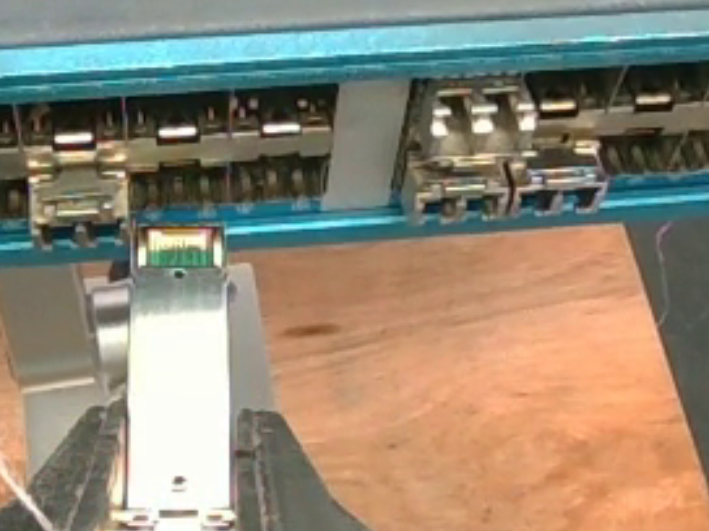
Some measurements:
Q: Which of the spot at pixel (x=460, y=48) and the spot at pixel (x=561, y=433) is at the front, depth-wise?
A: the spot at pixel (x=460, y=48)
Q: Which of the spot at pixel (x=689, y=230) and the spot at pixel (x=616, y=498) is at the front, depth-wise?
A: the spot at pixel (x=616, y=498)
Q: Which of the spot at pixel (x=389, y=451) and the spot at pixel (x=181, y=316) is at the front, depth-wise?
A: the spot at pixel (x=181, y=316)
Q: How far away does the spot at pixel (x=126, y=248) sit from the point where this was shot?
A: 16.1cm
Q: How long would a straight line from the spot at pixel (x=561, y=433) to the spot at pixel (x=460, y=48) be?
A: 34.4cm
